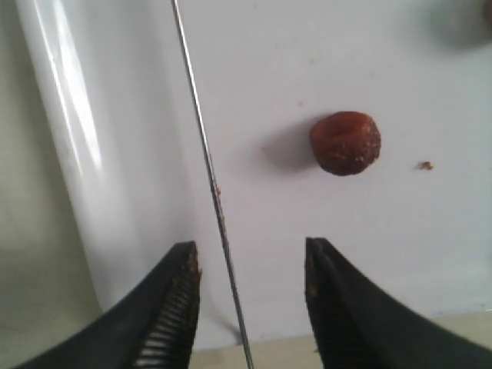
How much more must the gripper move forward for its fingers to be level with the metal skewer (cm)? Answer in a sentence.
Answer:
The metal skewer lies ahead of the gripper tips, along the gripper axis, by 4.1 cm.
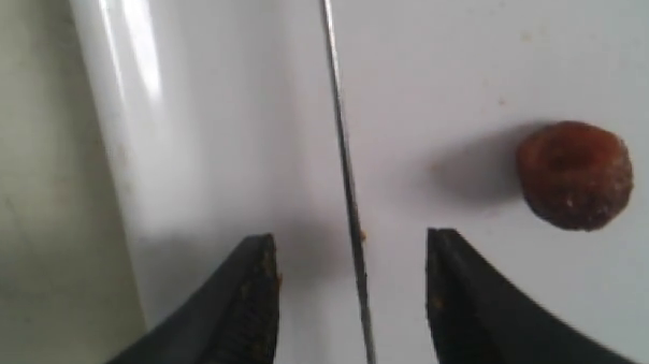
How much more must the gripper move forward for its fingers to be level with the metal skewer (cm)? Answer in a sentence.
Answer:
The metal skewer lies ahead of the gripper tips, along the gripper axis, by 2.0 cm.
